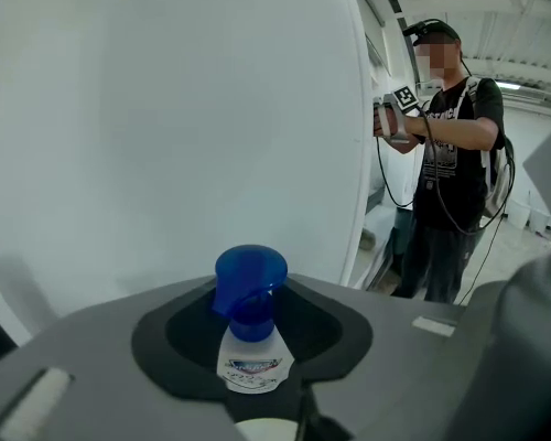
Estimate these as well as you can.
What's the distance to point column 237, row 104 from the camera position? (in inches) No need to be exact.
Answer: 5 inches
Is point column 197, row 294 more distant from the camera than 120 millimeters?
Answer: no
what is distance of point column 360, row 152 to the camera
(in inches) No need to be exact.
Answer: 15 inches
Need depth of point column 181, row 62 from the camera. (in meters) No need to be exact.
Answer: 0.08 meters
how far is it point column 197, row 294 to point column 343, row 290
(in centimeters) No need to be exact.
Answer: 7 centimeters
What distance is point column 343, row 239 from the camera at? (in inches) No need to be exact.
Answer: 17 inches
